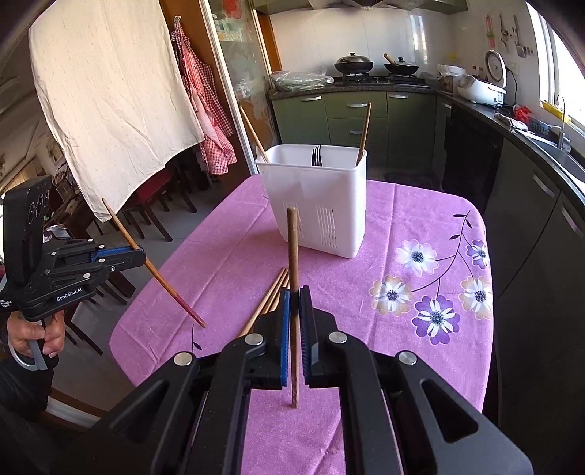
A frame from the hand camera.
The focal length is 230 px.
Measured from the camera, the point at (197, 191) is two hundred twenty-four centimetres away.
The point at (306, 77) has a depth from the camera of one hundred forty centimetres.
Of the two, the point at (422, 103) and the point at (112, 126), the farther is the point at (422, 103).
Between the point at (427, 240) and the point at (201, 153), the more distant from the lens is the point at (201, 153).
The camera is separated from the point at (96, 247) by seventeen centimetres.
